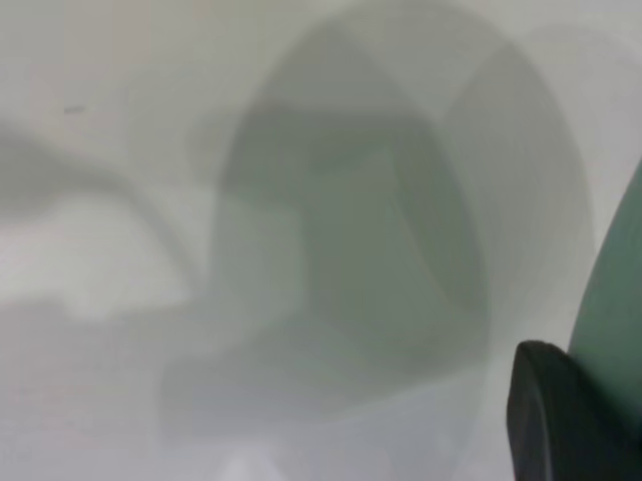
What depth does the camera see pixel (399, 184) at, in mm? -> 214mm.
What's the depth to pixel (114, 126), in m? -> 0.158m.
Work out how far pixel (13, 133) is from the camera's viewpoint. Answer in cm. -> 14.5cm.
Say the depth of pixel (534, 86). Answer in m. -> 0.253m.
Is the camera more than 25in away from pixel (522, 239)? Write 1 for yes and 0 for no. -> 0
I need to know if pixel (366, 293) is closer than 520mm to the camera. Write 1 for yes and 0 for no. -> 1
